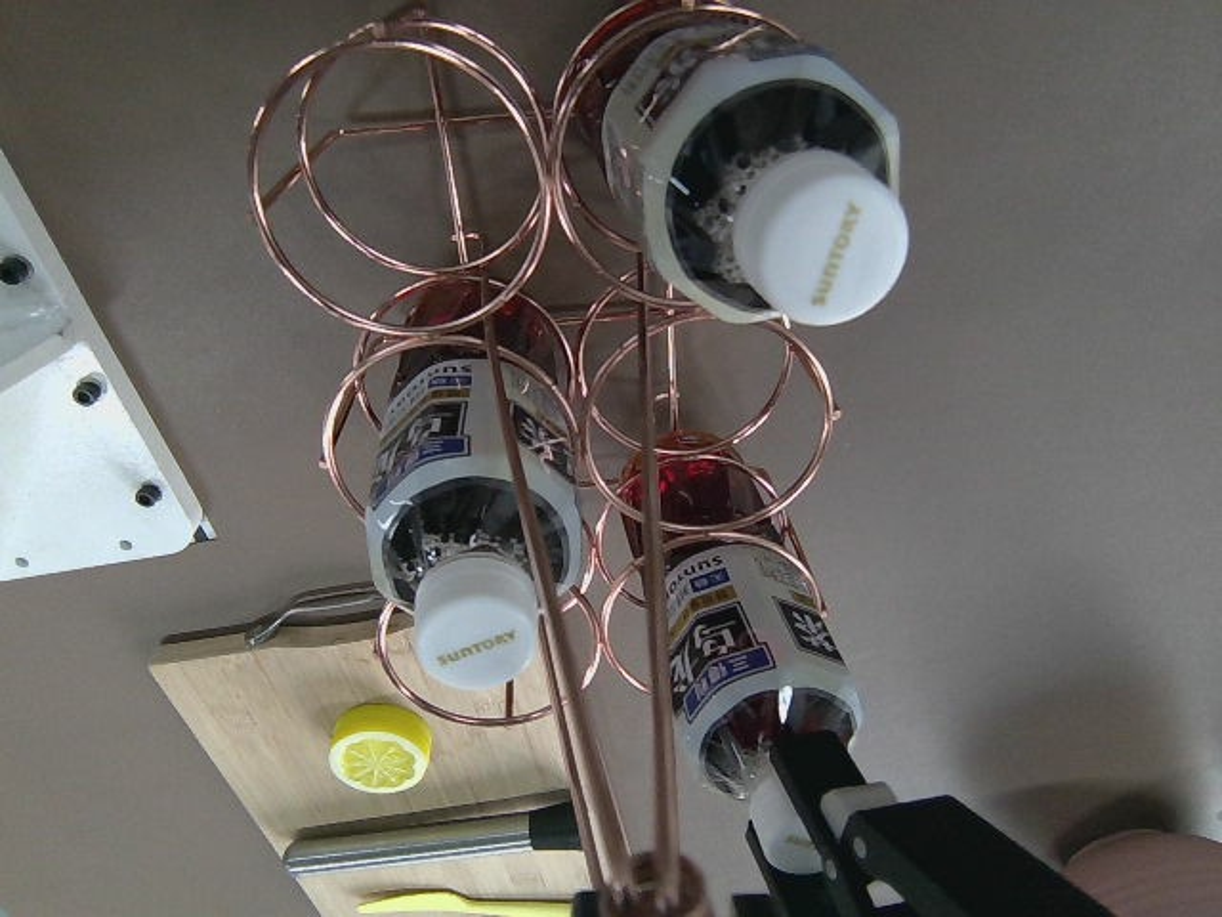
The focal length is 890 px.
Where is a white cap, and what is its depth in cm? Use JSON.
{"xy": [821, 228], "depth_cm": 17.6}
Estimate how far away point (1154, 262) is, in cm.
39.5
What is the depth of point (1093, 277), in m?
0.399
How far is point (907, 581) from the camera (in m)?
0.502
